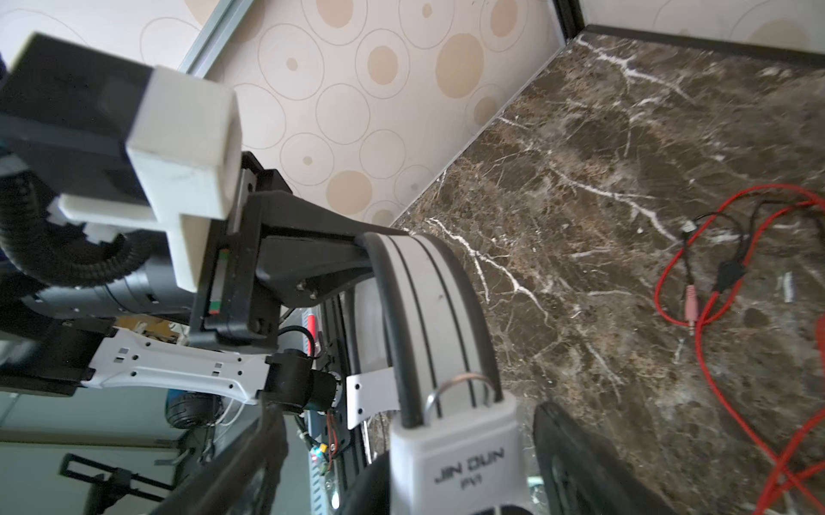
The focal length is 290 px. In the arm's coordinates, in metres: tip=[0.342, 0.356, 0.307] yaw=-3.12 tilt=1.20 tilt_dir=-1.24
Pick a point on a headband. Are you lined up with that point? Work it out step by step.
Headband: pixel (429, 286)
Spot straight below the gripper: (408, 419)
Gap right in the image ≈ 0.014 m
Gap up in the image ≈ 0.038 m
Image right, in the arm's axes = (cos(yaw), sin(yaw)) = (cos(-3.12), sin(-3.12)) = (-1.000, -0.022)
Image up, in the arm's axes = (-sin(yaw), cos(yaw)) = (0.022, -1.000)
Move = gap right × image right + gap up × image up = 0.014 × (-1.000, -0.022) + 0.038 × (0.022, -1.000) = (-0.013, -0.038) m
New position = tip + move = (0.342, 0.356) + (-0.013, -0.038) = (0.329, 0.318) m
Distance to move = √((-0.013)² + (-0.038)²) = 0.040 m
Lined up (within 0.02 m)? 0.040 ≥ 0.02, so no
